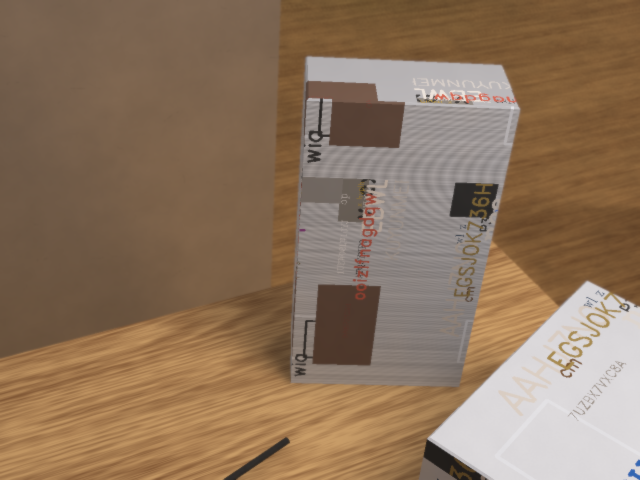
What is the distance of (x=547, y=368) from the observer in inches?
14.38

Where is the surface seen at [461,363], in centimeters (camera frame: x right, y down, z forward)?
(7.2, 6.3, 45.1)

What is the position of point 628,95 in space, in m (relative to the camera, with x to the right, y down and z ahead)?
(0.802, -0.376, 2.312)

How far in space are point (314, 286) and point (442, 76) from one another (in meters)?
0.113

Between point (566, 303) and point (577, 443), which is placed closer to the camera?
point (577, 443)

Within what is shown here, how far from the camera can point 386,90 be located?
36.8 centimetres

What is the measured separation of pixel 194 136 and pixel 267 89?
0.084 m

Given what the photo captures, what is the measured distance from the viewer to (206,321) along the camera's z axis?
0.490 metres

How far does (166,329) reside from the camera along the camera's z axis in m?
0.483

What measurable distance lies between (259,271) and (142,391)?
553 mm

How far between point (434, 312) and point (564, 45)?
2.284 metres

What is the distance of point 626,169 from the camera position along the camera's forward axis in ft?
6.615

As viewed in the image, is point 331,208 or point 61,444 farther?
point 61,444

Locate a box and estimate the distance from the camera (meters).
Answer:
[395,216], 0.394 meters

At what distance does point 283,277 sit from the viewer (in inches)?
64.49

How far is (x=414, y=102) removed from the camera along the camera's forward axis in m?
0.361

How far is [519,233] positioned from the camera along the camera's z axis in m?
1.793

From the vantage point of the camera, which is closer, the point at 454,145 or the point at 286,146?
the point at 454,145
